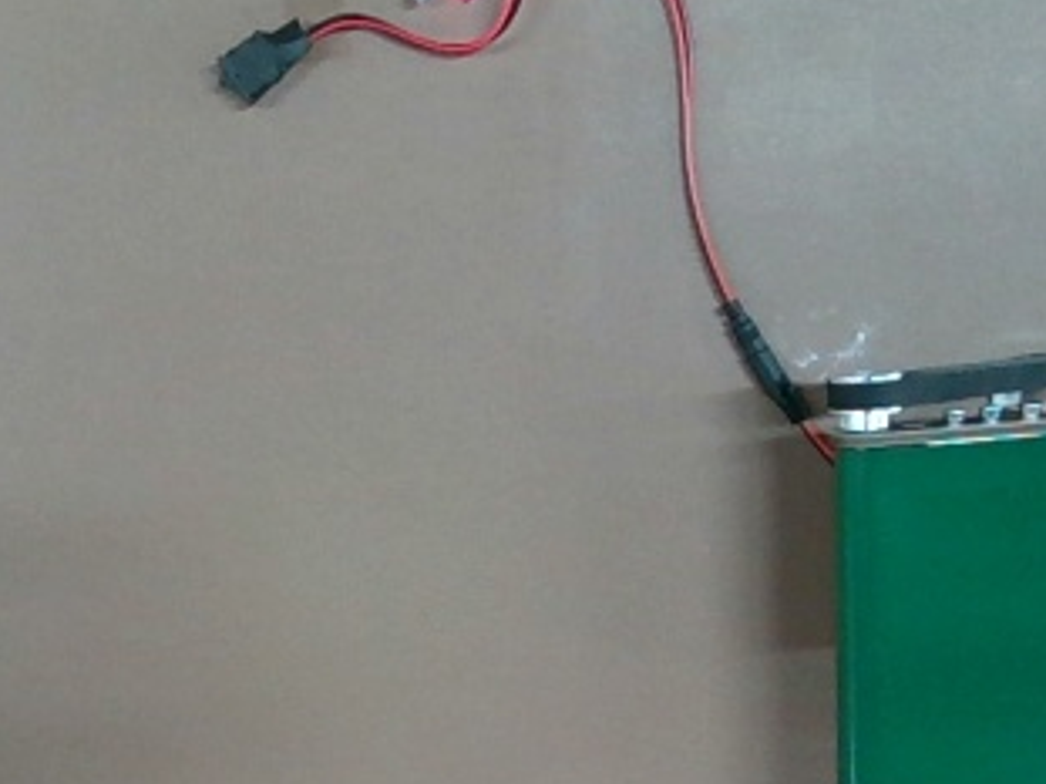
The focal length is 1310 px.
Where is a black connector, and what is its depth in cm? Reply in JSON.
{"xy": [270, 52], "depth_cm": 51.9}
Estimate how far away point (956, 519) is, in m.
0.496
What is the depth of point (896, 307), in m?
0.547
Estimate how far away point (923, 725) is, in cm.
51.4
